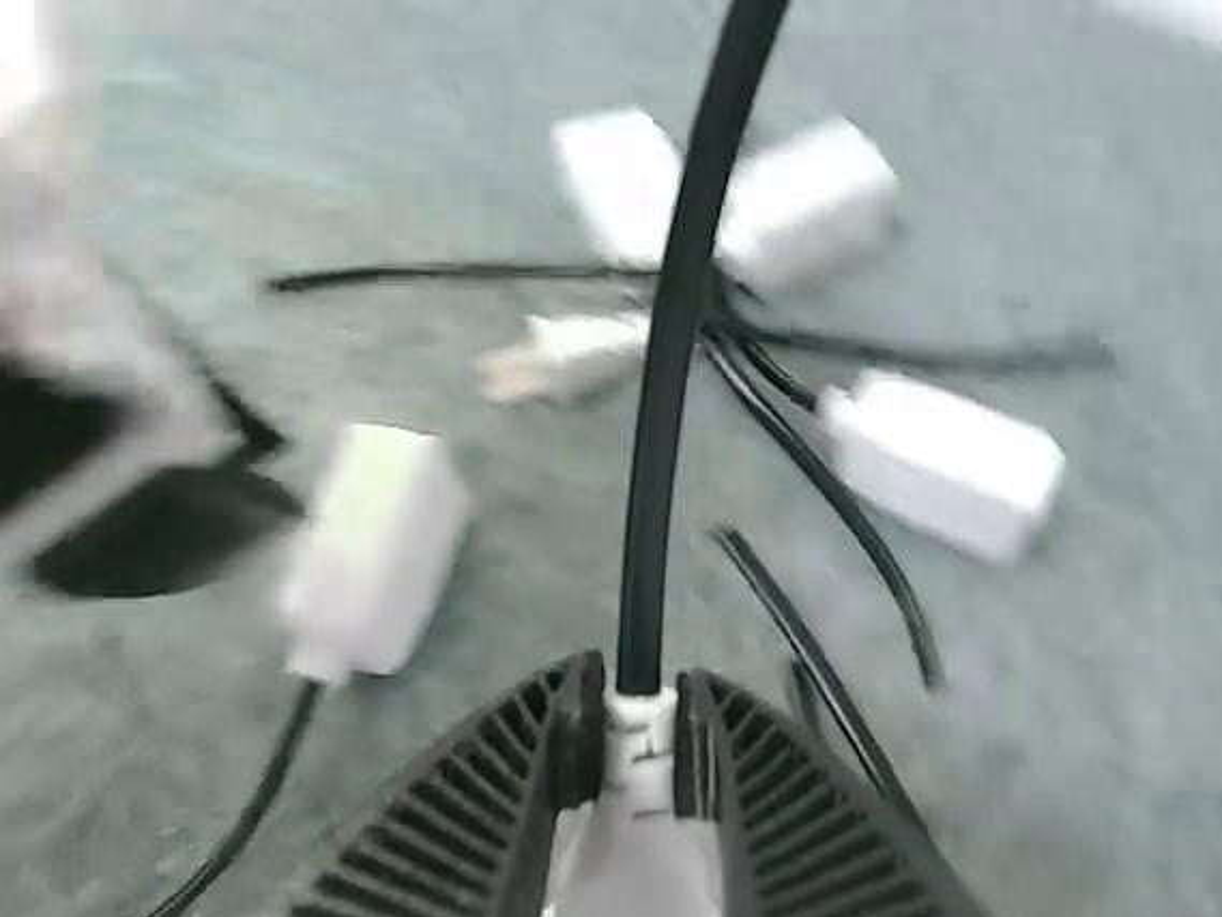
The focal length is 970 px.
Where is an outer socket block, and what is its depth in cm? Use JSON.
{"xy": [946, 462], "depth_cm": 24.0}
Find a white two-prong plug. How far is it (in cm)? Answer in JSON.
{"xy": [628, 870], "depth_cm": 12.9}
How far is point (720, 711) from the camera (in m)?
0.118
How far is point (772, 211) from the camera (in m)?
0.277
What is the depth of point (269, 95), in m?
0.332
